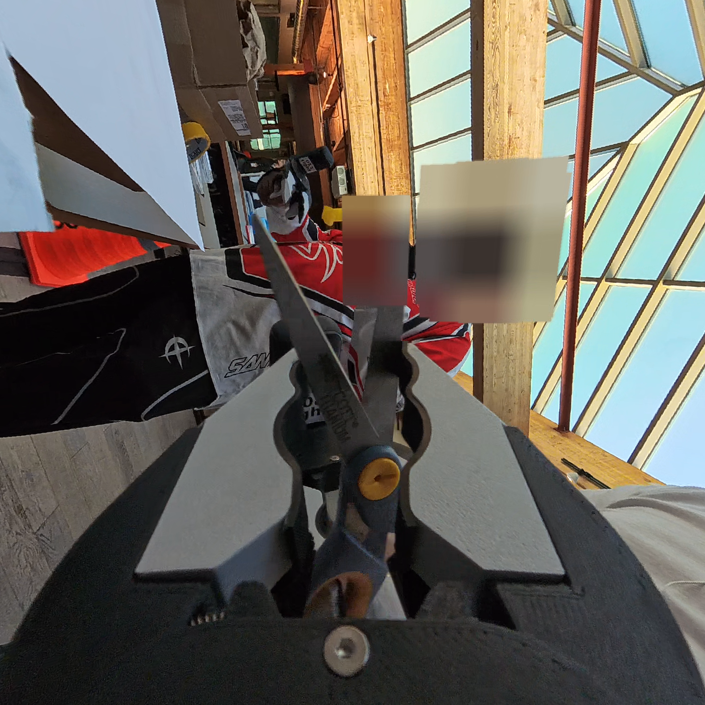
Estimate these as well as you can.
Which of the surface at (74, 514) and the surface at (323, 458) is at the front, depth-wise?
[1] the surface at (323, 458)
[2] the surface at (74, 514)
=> [1] the surface at (323, 458)
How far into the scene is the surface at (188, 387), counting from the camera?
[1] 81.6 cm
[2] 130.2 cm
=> [1] 81.6 cm
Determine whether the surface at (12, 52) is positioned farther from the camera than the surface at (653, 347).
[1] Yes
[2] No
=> [2] No
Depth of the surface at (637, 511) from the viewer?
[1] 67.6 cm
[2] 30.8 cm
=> [2] 30.8 cm
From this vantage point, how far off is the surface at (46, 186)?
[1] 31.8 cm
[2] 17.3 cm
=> [1] 31.8 cm
